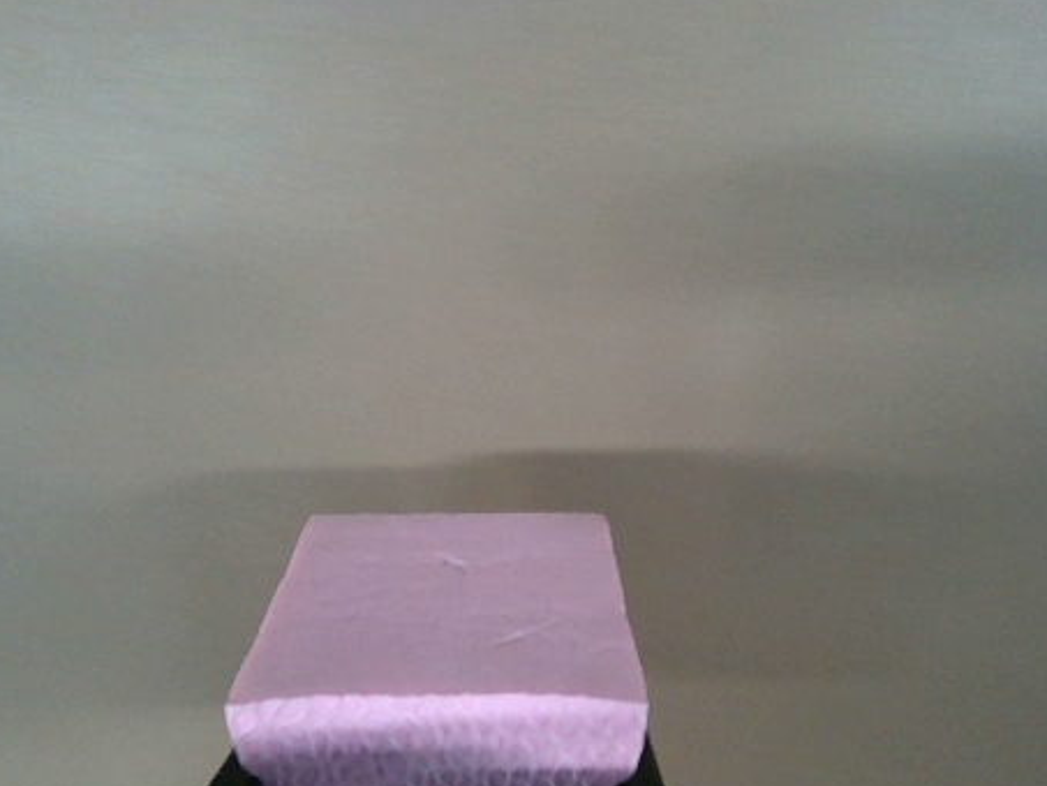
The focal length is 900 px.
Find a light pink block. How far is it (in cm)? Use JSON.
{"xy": [440, 708], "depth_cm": 12.4}
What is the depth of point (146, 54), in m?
0.217
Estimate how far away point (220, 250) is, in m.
0.230
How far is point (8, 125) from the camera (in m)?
0.223
